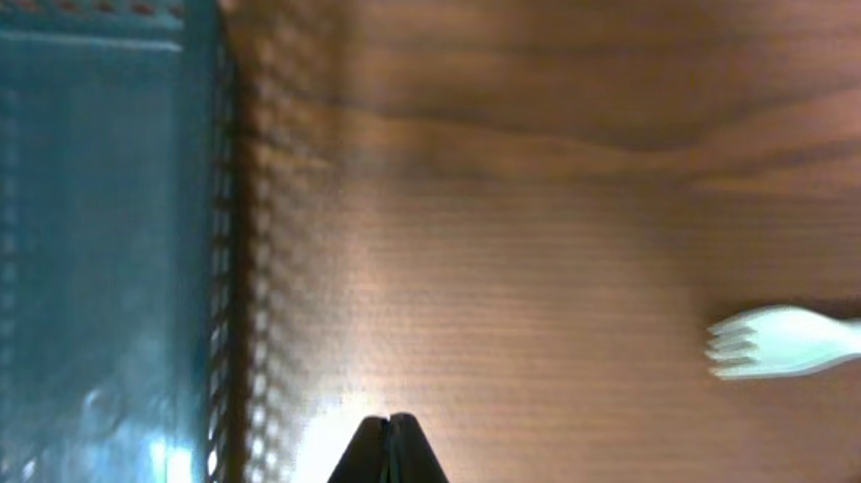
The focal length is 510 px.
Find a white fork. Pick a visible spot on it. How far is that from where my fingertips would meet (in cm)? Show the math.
Where the fingertips would meet: pixel (384, 454), depth ≈ 9.5 cm
White fork: pixel (775, 341), depth ≈ 20.0 cm
Forward = object depth - fingertip depth = 20.0 - 9.5 = 10.5 cm
Right of the fingertips ≈ 15.6 cm
Down from the fingertips ≈ -0.6 cm
Total distance = √(forward² + right² + down²) = √(10.5² + 15.6² + (-0.6)²) = 18.8 cm
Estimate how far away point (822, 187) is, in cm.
19.9
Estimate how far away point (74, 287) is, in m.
0.186
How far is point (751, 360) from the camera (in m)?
0.201
